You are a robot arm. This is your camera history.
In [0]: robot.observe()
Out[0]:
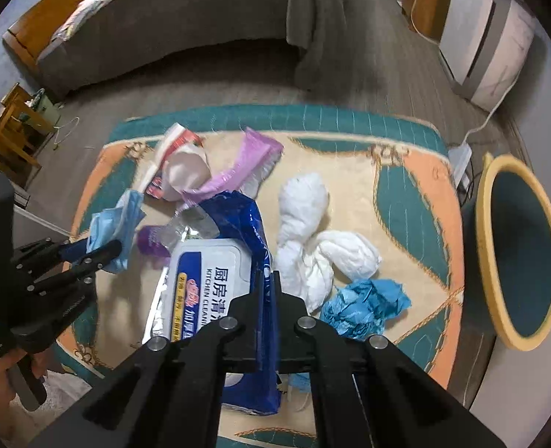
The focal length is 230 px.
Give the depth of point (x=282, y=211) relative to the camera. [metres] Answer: 0.192 m
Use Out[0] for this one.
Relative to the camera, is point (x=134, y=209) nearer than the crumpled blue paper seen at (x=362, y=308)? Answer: nope
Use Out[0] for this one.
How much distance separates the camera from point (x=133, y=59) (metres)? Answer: 0.637 m
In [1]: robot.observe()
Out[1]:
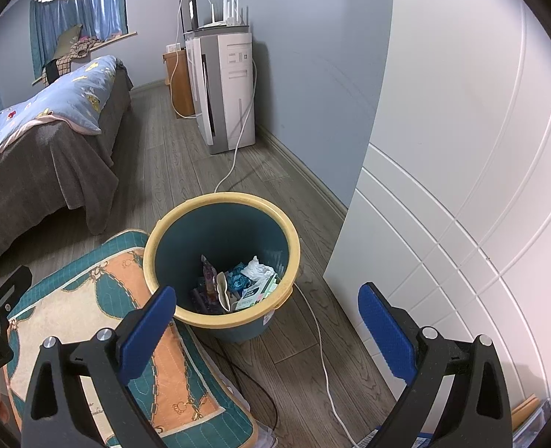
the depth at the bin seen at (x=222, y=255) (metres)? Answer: 0.519 m
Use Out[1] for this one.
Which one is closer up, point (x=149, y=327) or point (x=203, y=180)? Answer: point (x=149, y=327)
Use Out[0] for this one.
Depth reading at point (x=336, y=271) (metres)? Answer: 0.189 m
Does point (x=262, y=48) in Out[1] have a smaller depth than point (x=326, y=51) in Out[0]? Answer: nope
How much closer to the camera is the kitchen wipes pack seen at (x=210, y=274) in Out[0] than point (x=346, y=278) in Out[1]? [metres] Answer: 0.344 m
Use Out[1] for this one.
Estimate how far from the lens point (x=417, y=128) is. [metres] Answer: 0.215 m
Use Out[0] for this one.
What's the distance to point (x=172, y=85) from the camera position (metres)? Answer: 0.684 m
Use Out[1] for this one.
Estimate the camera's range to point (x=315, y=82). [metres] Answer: 0.579 m
